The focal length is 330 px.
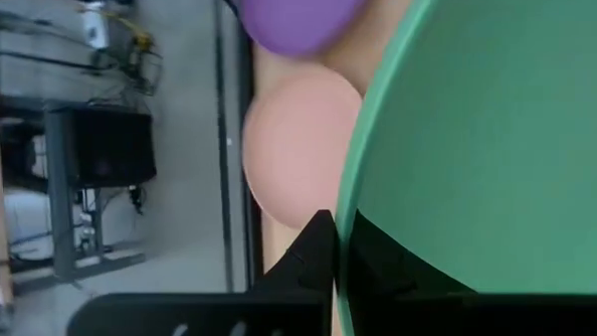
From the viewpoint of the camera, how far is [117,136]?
239.8 cm

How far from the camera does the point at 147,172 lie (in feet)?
8.427

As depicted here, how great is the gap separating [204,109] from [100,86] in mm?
1556

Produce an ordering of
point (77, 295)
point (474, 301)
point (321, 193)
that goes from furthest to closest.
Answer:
point (77, 295), point (321, 193), point (474, 301)

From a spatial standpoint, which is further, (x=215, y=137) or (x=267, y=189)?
(x=215, y=137)

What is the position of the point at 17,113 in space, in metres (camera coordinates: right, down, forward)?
(-2.095, -0.408, 2.442)

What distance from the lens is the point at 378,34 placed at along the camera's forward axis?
34.8 cm

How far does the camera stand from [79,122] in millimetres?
2211

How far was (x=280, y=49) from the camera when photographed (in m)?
0.419

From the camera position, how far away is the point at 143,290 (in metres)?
2.747

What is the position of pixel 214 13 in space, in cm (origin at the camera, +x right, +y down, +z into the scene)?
(-54.0, -99.2, 210.8)

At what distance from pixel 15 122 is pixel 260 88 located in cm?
290.8

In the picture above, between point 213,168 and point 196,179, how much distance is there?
0.688ft

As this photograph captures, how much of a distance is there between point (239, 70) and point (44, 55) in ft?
11.646

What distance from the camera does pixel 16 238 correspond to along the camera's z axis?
286.3cm

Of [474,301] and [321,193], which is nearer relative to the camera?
[474,301]

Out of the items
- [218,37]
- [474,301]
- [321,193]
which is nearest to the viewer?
[474,301]

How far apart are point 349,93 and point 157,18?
2704mm

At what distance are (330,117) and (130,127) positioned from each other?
2.485 m

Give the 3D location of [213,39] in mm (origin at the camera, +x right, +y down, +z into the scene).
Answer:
(-547, -825, 2111)

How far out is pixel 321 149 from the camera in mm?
395

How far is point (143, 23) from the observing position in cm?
268.7

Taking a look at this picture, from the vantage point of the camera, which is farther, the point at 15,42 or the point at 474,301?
the point at 15,42
